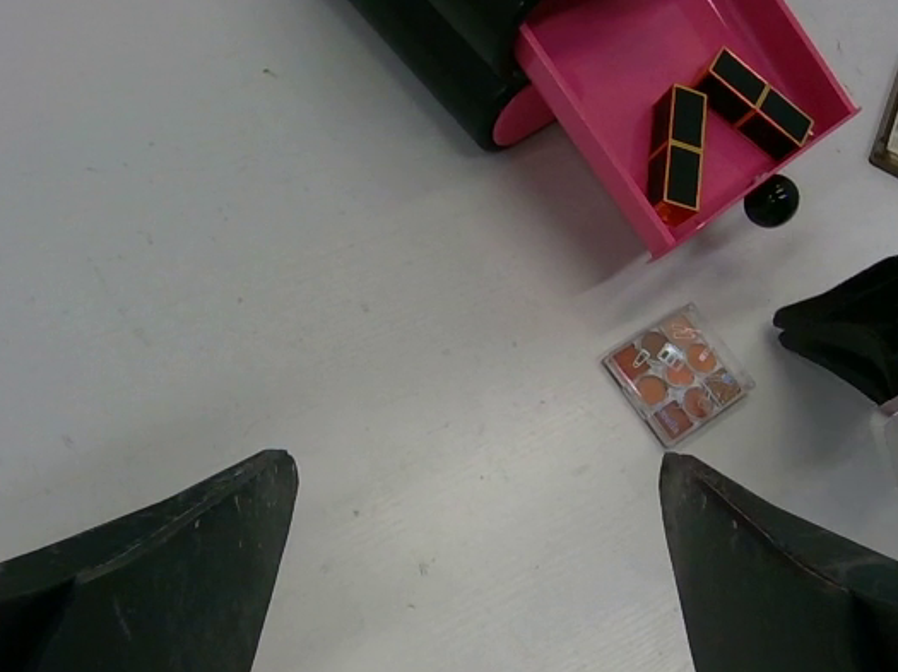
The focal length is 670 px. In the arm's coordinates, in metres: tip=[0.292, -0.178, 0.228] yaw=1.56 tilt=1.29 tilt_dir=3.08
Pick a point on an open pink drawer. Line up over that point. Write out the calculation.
Open pink drawer: at (614, 60)
Spot straight below the gripper: (413, 584)
Offset right in the image: about 0.095 m
Offset up in the image: about 0.288 m
Image right, in the arm's axes = (cos(yaw), sin(yaw)) = (cos(1.56), sin(1.56)) = (0.011, 1.000)
Image up, in the arm's axes = (-sin(yaw), cos(yaw)) = (-1.000, 0.011)
Move = offset right * image right + offset up * image up = 0.095 * (0.011, 1.000) + 0.288 * (-1.000, 0.011) = (-0.287, 0.098) m
New position = tip + move = (0.292, -0.178) + (-0.287, 0.098) = (0.005, -0.080) m
Length of the move = sqrt((-0.287)^2 + 0.098^2) = 0.303 m
Lined up already (within 0.02 m)? 0.303 >= 0.02, so no
